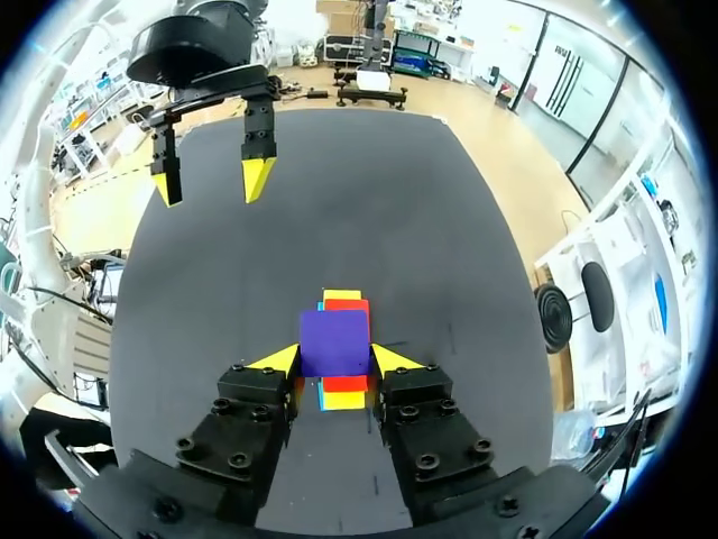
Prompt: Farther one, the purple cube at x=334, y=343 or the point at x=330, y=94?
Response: The point at x=330, y=94

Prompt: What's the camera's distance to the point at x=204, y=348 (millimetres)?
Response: 238 mm

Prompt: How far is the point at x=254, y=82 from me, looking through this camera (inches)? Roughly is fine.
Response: 5 in

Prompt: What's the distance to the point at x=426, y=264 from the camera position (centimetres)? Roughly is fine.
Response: 31 cm

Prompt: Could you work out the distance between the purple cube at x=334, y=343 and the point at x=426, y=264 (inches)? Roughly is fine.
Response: 9 in

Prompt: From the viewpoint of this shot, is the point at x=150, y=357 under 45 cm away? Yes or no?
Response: Yes

